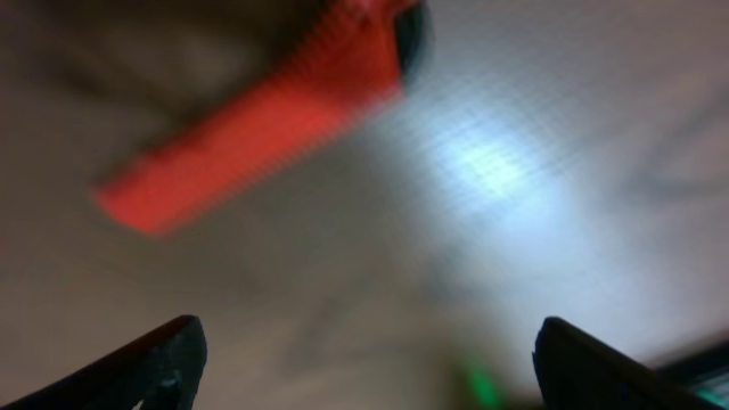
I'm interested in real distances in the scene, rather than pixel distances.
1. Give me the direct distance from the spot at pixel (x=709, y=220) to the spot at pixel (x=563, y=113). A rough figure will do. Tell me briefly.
117 mm or so.
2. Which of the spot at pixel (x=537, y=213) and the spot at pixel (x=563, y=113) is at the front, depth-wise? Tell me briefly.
The spot at pixel (x=563, y=113), by the look of it.
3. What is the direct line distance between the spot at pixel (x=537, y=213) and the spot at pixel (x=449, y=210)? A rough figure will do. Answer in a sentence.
I'd say 45 mm.
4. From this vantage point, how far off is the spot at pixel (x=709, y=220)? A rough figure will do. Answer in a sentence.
The spot at pixel (x=709, y=220) sits about 192 mm away.
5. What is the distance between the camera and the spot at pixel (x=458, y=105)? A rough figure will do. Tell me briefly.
Close to 145 mm.
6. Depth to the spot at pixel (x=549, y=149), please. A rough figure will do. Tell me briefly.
160 mm or so.
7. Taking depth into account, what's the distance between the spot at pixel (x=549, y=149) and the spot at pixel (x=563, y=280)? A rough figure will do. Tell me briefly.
Estimated: 86 mm.
